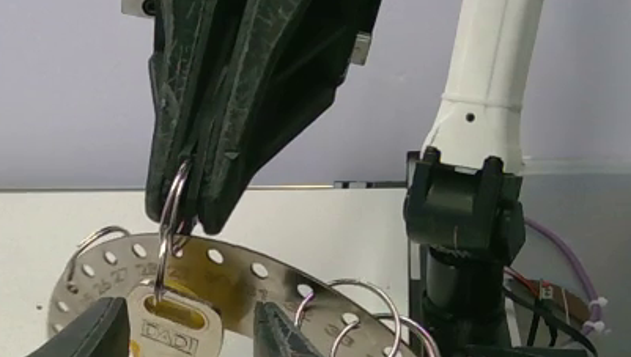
Pixel (353, 277): less than 100 centimeters from camera? Answer yes or no.
Yes
Compared with pixel (298, 154), is pixel (507, 189) closer to the camera? Answer yes or no.
Yes
I'd like to know which is nearer the camera: pixel (480, 137) or pixel (40, 118).
Pixel (480, 137) sits closer.
Distance, pixel (463, 282) to pixel (480, 137) (cm)? No need to be exact.
Roughly 12 centimeters in a straight line.
distance pixel (40, 118) and pixel (507, 189)
In cm, please. No need to be exact.
roughly 65 centimeters
For this photo, is pixel (463, 282) or pixel (301, 66) closer to the camera?
Pixel (301, 66) sits closer.
Any idea how far pixel (301, 66) is from pixel (353, 277) (cm)? No need to be exact.
I'd say 51 centimeters.
